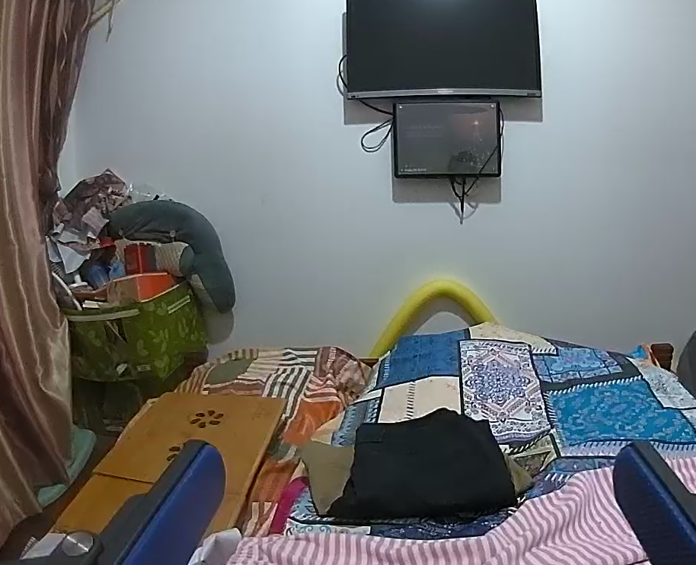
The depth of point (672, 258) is 1.6 m.
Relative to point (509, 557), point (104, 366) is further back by 1.2 m.
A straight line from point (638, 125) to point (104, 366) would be 2.3 m long.
